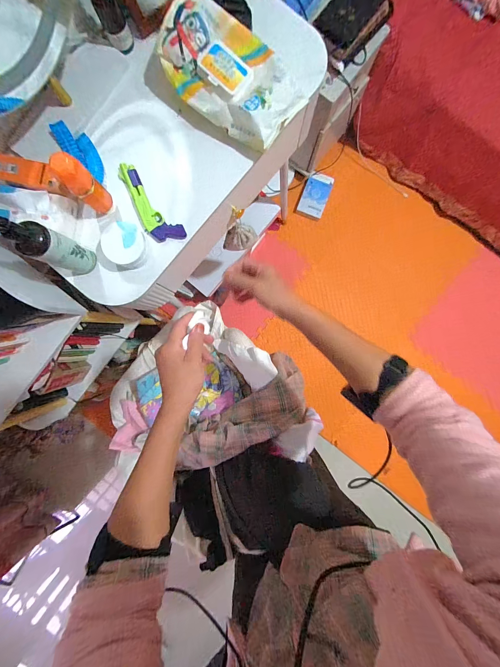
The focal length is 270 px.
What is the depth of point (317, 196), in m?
1.244
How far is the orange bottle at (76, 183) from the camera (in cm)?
46.7
